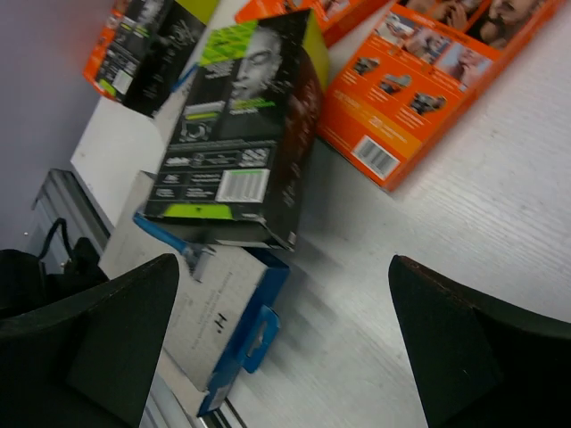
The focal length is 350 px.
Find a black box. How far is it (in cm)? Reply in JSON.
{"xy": [227, 187], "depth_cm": 22.6}
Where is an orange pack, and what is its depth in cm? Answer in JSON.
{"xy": [433, 53], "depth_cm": 24.9}
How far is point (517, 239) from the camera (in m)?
0.224
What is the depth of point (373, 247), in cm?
27.7
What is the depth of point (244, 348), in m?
0.269
